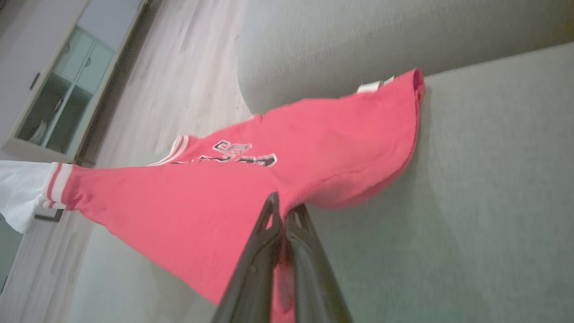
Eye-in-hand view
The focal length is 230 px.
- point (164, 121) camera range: 138.5 cm
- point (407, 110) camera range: 22.8 cm
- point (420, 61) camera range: 36.2 cm
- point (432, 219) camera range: 18.0 cm
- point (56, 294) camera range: 136.3 cm
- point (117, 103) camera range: 202.5 cm
